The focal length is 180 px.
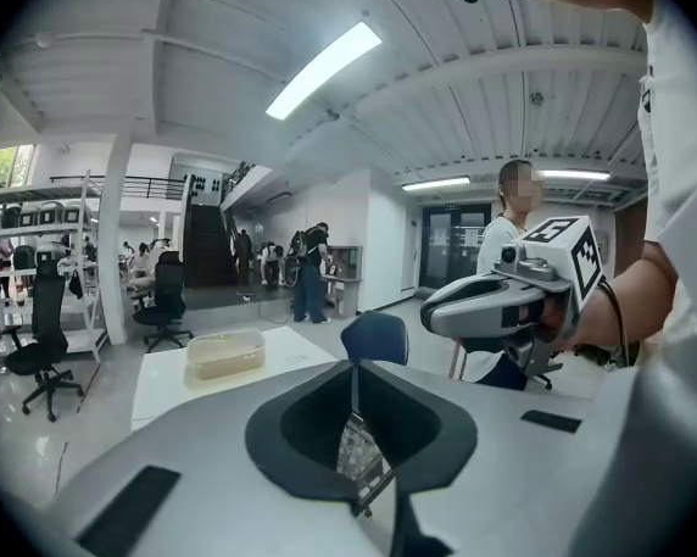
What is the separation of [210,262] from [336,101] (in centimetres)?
531.5

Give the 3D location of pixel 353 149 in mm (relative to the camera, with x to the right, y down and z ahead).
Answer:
(80, -2137, 2651)

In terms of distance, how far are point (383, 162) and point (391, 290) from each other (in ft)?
8.86

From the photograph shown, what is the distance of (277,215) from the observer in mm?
5169

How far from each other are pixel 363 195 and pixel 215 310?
3202mm

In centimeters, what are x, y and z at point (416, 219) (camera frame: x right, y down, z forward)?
(183.0, -158.0, 466.1)

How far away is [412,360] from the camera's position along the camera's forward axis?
82.94 inches

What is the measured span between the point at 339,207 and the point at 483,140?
2.81 meters

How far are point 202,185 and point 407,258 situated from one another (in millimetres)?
9107

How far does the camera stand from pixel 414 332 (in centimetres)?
286.5

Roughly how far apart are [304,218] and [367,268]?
7.129 ft

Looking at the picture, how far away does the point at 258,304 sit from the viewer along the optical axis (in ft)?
9.90

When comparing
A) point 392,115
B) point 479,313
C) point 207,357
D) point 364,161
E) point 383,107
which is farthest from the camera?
point 364,161

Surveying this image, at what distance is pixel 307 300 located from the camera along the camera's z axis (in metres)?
3.00

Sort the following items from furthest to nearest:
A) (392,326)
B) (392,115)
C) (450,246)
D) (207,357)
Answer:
(450,246) → (392,115) → (392,326) → (207,357)

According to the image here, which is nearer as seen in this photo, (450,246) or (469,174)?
(469,174)

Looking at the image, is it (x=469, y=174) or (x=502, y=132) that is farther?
(x=469, y=174)

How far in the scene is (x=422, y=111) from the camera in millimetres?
1596

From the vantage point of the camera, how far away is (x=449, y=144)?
7.081 ft

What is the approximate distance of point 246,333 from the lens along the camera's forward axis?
421 mm

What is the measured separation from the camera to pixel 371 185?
3.21m

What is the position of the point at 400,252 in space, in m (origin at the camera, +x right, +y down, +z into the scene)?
(1.217, -0.599, 4.204)
